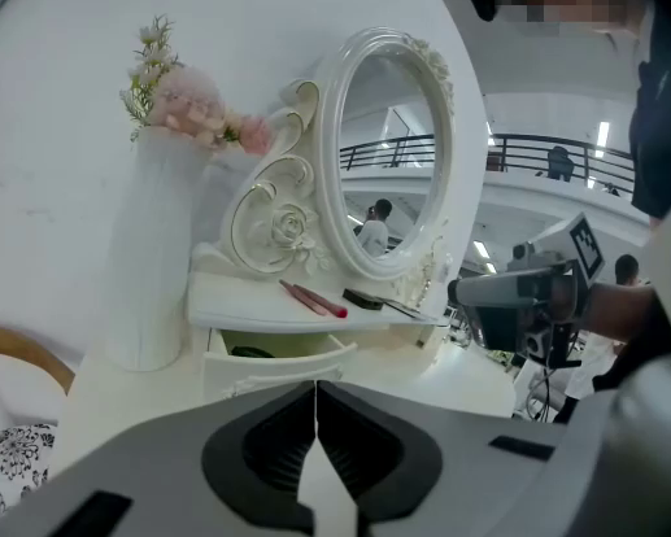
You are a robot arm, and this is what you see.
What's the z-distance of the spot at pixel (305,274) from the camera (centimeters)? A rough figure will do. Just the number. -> 35
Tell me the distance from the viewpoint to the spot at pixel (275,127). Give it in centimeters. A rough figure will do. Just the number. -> 25
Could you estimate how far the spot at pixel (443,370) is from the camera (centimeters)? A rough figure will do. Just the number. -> 43
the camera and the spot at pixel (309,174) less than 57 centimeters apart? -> yep
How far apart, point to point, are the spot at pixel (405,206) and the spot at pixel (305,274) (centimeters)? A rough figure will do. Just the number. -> 427
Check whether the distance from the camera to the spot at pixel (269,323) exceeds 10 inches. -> nope
